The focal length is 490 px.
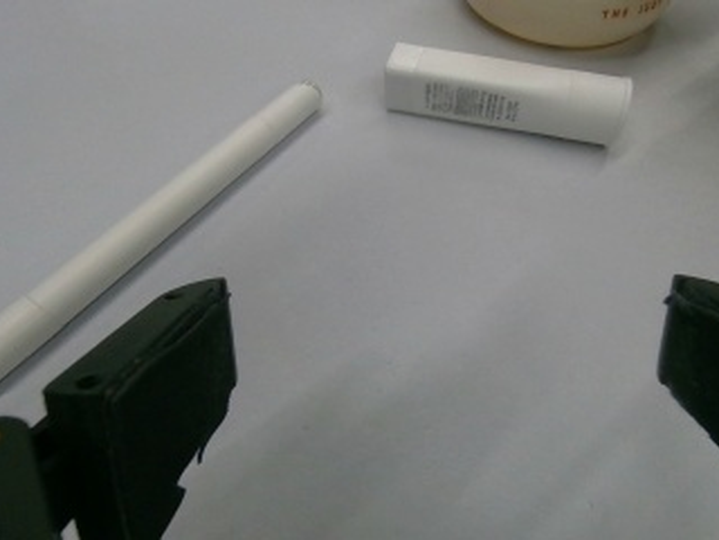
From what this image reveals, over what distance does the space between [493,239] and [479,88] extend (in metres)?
0.058

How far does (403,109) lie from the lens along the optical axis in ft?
0.626

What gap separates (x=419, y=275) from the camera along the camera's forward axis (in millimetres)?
153

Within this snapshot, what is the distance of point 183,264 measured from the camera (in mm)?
159

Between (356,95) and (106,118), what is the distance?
98 mm

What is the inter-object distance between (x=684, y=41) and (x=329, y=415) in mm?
238

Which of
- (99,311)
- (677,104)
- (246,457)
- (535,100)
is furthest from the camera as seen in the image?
(677,104)

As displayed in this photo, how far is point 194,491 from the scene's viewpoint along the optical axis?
4.76 inches

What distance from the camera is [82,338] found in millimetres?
145

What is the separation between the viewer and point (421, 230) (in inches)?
6.41

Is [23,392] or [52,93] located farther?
[52,93]

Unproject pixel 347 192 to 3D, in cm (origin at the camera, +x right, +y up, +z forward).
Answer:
(-0.4, 2.7, 17.3)

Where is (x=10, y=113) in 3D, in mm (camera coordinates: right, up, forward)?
(-137, 61, 201)

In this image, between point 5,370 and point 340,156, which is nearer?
point 5,370

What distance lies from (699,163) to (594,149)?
0.132ft

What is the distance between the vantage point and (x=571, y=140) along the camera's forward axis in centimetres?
18.2

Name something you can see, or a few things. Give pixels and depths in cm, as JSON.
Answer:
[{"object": "stick", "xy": [131, 241], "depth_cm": 15.2}]

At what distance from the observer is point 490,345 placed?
0.455ft
